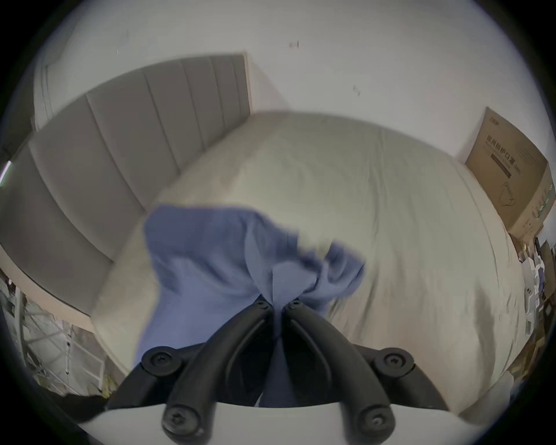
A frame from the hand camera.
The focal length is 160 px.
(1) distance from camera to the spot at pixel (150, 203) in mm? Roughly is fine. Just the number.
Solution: 362
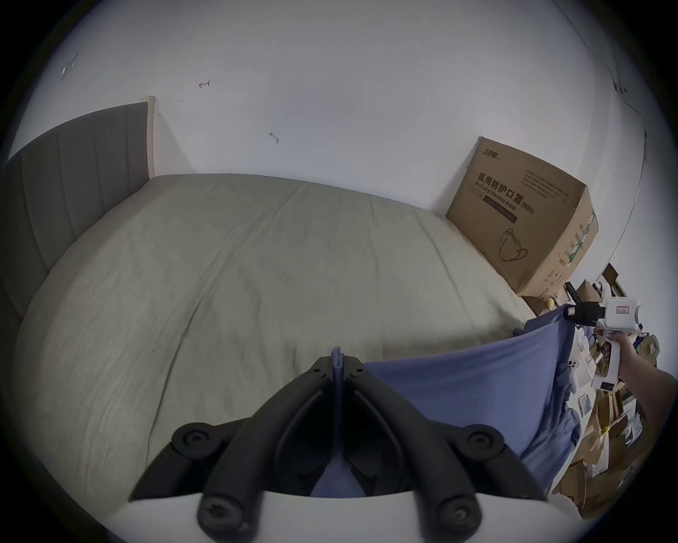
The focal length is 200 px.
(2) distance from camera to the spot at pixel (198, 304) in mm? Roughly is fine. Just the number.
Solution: 244
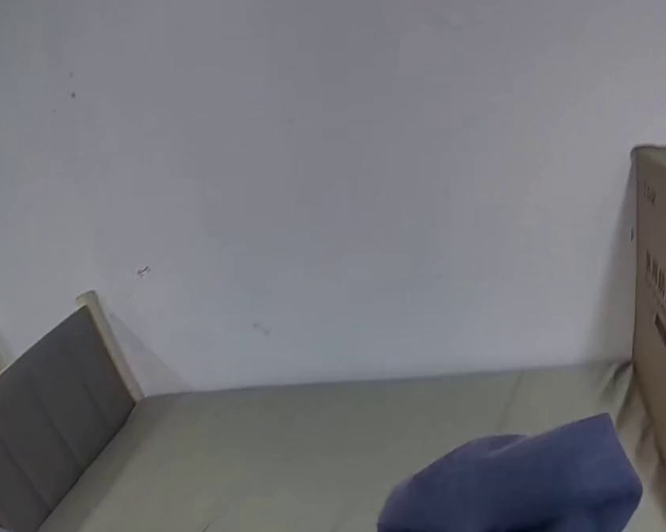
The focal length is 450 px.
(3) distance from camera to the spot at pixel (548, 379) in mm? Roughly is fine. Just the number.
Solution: 902
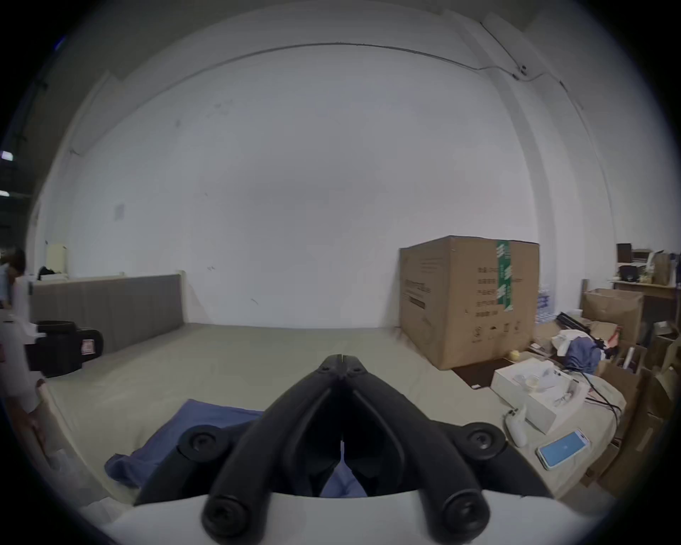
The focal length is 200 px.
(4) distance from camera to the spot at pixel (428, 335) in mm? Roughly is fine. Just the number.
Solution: 780
